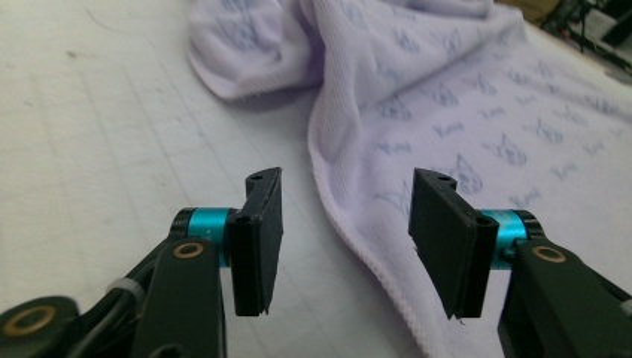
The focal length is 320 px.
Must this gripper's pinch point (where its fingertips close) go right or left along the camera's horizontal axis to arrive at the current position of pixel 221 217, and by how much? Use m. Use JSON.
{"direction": "left", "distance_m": 0.032}

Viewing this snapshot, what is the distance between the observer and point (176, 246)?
0.068 metres

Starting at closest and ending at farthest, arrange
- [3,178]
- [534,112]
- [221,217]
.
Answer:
[221,217] < [3,178] < [534,112]

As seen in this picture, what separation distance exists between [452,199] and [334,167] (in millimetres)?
88

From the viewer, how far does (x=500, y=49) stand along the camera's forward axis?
0.339m

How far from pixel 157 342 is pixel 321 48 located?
164mm

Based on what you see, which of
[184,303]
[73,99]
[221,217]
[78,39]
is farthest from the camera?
[78,39]

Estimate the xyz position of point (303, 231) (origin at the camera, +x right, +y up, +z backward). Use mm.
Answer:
(-5, -22, -137)

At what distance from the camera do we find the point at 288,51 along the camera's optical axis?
17.6 cm

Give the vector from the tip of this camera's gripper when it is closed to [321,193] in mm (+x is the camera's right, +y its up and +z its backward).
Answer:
(-7, 1, -38)

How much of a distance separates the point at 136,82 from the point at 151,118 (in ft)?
0.100

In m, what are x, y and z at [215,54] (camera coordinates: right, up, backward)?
(-0.061, 0.076, -0.196)

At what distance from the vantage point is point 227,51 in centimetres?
20.0

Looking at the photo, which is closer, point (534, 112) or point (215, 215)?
point (215, 215)

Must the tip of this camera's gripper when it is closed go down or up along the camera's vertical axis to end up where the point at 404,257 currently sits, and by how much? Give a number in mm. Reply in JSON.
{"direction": "down", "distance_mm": 27}

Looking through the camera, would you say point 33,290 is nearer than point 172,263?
No

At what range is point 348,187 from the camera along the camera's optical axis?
0.524 feet

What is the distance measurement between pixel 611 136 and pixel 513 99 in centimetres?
9.0

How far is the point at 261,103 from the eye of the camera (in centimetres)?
18.6

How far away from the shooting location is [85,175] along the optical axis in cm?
13.0

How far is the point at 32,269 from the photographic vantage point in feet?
0.339

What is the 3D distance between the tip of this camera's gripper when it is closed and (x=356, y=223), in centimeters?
3.7

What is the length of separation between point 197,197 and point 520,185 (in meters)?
0.185

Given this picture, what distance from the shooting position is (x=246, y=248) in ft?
0.229

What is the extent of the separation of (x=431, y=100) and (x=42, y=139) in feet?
0.747

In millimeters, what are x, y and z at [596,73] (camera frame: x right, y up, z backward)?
(327, 122, -374)

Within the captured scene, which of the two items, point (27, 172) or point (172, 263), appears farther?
point (27, 172)
